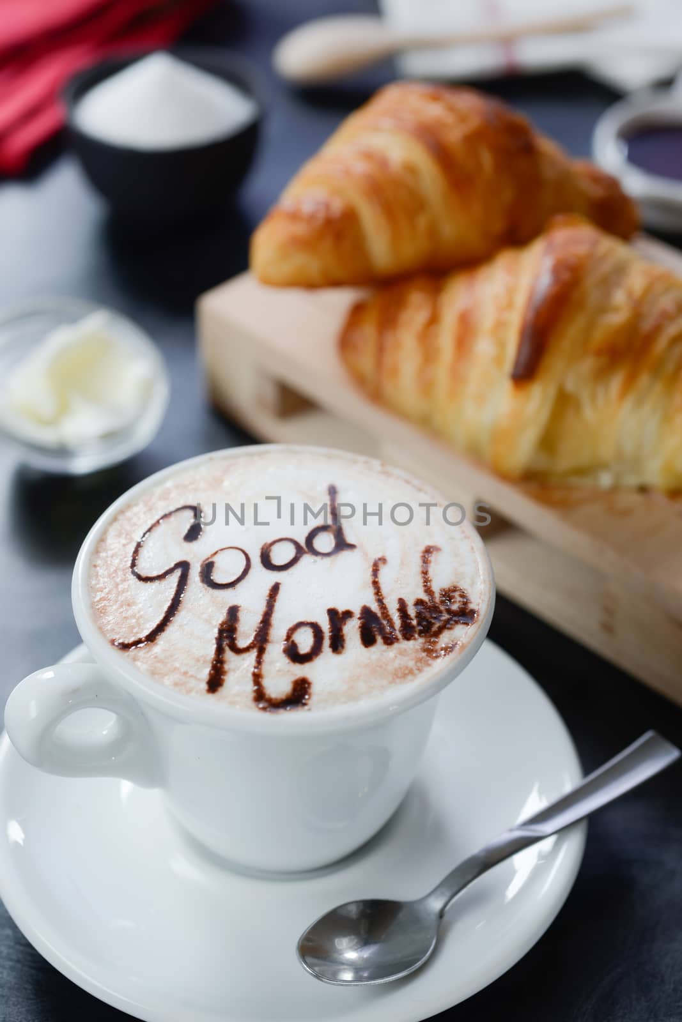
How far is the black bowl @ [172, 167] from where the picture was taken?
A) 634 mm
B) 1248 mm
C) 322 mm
A) 634 mm
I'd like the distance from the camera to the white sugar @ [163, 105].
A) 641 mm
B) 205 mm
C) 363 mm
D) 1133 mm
A) 641 mm
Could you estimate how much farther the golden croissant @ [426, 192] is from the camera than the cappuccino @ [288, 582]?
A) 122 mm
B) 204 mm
A) 122 mm
